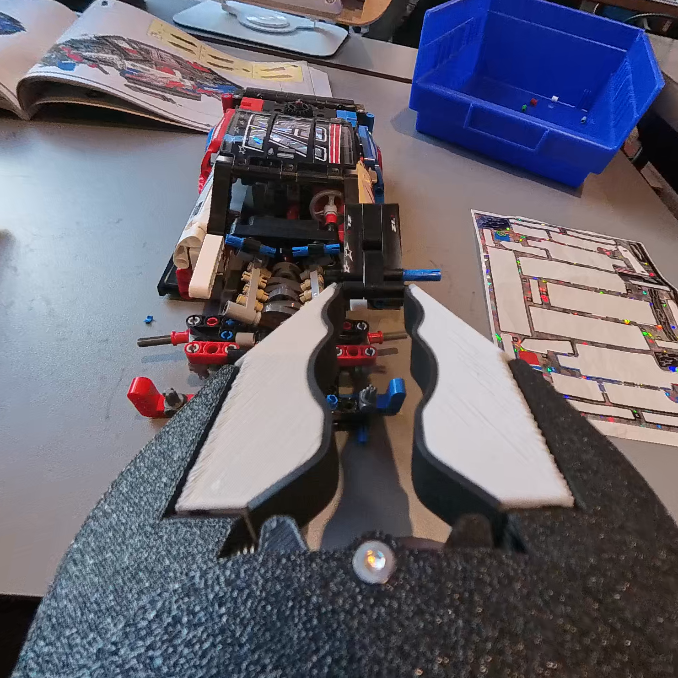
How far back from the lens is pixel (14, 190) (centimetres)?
27.2 centimetres

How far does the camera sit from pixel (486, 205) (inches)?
12.6 inches

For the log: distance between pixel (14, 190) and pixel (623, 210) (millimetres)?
511 millimetres

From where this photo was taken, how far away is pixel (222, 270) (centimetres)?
20.4 centimetres

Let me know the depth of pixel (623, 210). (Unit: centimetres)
33.7 centimetres

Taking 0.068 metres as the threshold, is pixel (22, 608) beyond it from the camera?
yes

